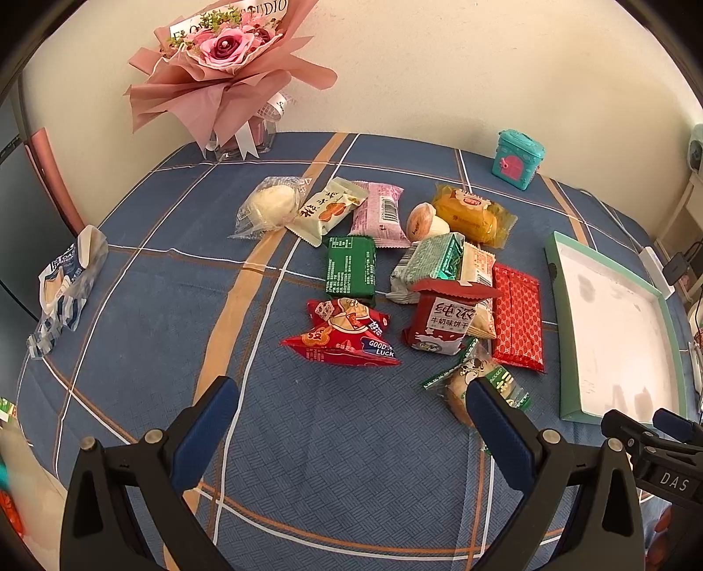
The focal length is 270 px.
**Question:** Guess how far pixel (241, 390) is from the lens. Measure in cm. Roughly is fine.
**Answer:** 19 centimeters.

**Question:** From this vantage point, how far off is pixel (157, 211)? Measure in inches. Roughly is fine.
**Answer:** Close to 13 inches.

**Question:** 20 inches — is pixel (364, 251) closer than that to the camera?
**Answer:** yes

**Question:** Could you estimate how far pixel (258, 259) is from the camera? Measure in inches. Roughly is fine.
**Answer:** 11 inches from the camera.

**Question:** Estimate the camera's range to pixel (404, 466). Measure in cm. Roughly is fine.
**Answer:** About 16 centimeters from the camera.

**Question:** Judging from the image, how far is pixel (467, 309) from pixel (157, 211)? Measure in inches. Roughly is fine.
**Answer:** I'd say 18 inches.

